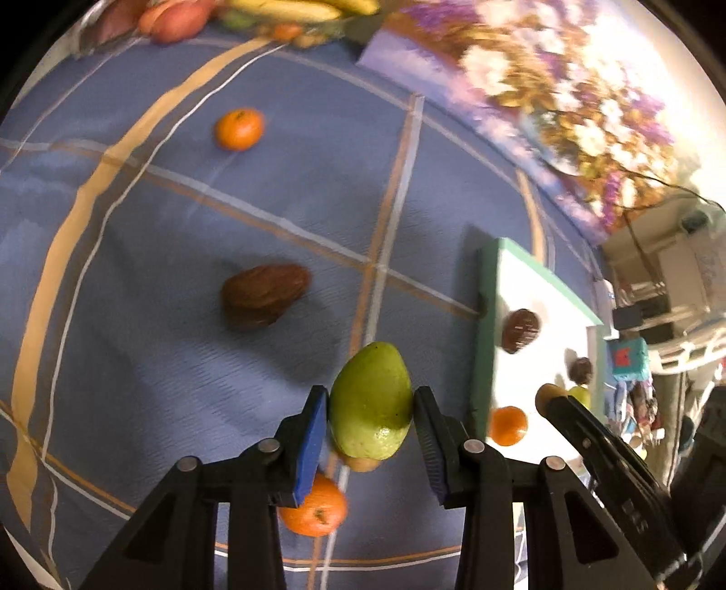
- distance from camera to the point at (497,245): 9 inches
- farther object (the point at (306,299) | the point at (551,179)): the point at (551,179)
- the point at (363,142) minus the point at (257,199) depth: 2 inches
